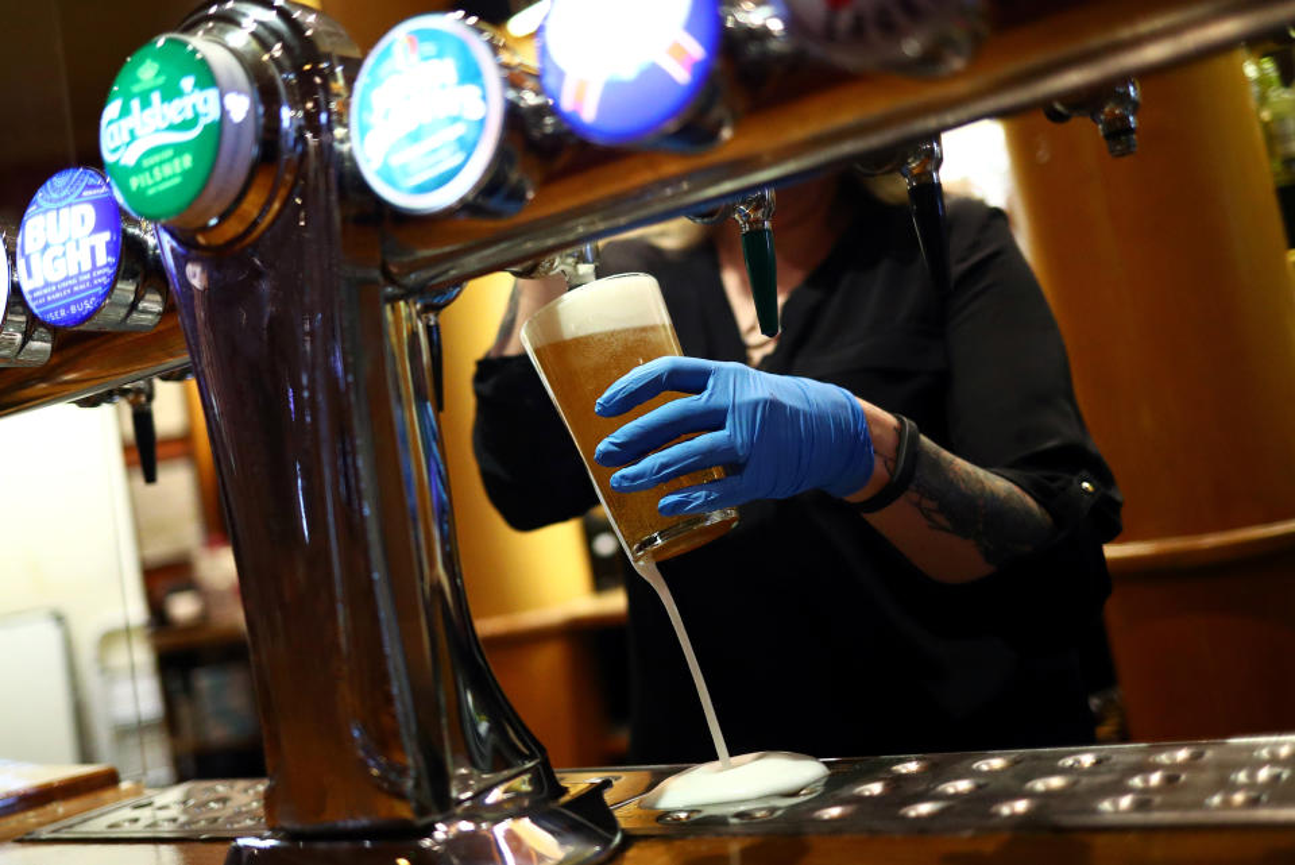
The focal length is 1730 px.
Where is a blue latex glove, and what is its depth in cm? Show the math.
Pixel: (734, 433)
Edge pixels: (594, 409), (872, 444)
Size in the image = sqrt((872 - 594)**2 + (444 - 409)**2) = 280 px
Physical size ~ 14.8 cm
Depth = focal length * physical size / size in the image = 1730 * 14.8 / 280 = 91.4 cm
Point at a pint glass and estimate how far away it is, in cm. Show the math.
Pixel: (583, 377)
Edge pixels: (580, 288), (667, 557)
Size in the image = sqrt((667 - 580)**2 + (557 - 288)**2) = 283 px
Physical size ~ 15.0 cm
Depth = focal length * physical size / size in the image = 1730 * 15.0 / 283 = 91.7 cm
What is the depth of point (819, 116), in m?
0.695
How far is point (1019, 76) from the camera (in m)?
0.656
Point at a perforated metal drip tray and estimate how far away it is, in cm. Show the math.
Pixel: (171, 814)
Edge pixels: (23, 838), (263, 803)
Size in the image = sqrt((263 - 23)**2 + (838 - 803)**2) = 243 px
Physical size ~ 14.7 cm
Depth = focal length * physical size / size in the image = 1730 * 14.7 / 243 = 104.7 cm
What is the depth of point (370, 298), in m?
0.829
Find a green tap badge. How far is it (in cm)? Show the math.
Pixel: (166, 127)
Edge pixels: (146, 217), (185, 38)
Size in the image = sqrt((185 - 146)**2 + (217 - 38)**2) = 183 px
Physical size ~ 8.7 cm
Depth = focal length * physical size / size in the image = 1730 * 8.7 / 183 = 82.2 cm
